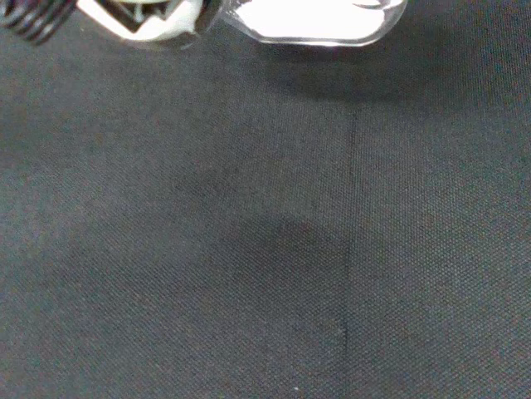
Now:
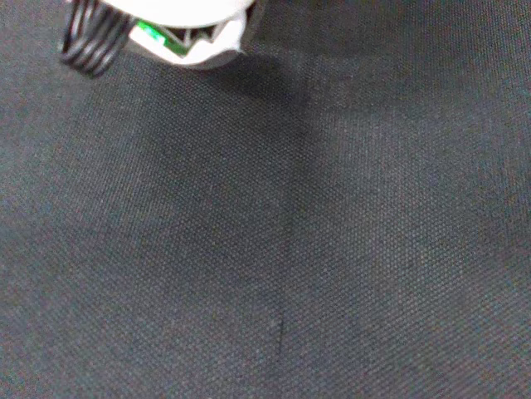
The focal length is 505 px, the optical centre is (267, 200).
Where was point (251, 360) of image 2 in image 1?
[324, 360]
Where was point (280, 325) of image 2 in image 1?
[344, 332]
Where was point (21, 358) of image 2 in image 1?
[156, 363]
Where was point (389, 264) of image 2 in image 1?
[428, 281]
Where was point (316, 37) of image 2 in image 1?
[358, 94]
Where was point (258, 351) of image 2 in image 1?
[329, 353]
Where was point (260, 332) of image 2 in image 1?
[329, 338]
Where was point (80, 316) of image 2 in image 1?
[194, 330]
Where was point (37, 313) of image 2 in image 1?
[164, 329]
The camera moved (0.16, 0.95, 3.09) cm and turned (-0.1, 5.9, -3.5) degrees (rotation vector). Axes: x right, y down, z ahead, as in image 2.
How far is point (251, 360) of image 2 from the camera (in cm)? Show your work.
In image 1: (324, 360)
Lens distortion: small
With the camera's turn undone = (324, 360) rotated by (0.1, -5.9, 3.5) degrees = (262, 360)
Disparity in x = 262 - 251 = 11 px
Pixels from centre = 262 - 267 = -5 px
Depth = (focal length · move right - pixels from centre · move ahead) / disparity = (505 · 0.16 - (-5) · 3.09) / 11 = (80.8 - (-15.45)) / 11 = 96.25 / 11 = 8.8 cm
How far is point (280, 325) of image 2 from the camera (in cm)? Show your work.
In image 1: (344, 332)
Lens distortion: small
With the camera's turn undone = (344, 332) rotated by (0.1, -5.9, 3.5) degrees = (283, 333)
Disparity in y = 333 - 325 = 8 px, too small to triangulate
Depth by eye ≈ 9.6 cm
